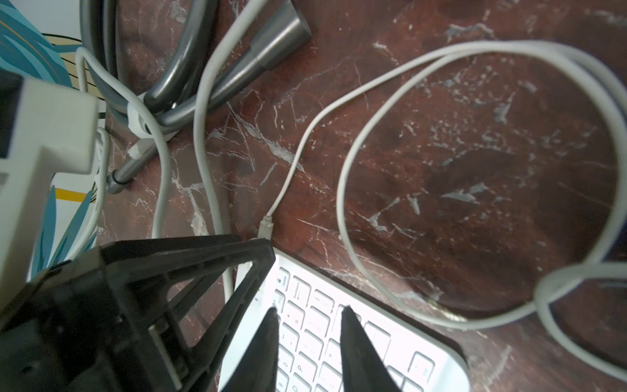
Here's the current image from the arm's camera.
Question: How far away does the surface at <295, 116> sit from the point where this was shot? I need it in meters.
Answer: 0.145

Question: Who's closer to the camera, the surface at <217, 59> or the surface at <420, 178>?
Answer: surface at <420, 178>

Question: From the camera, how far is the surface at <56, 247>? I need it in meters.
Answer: 0.359

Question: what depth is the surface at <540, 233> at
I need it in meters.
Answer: 0.090

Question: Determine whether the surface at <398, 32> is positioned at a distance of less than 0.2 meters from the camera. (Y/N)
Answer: Y

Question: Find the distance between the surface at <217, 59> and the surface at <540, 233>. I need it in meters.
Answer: 0.181

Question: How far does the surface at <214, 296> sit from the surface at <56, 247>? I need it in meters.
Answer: 0.363

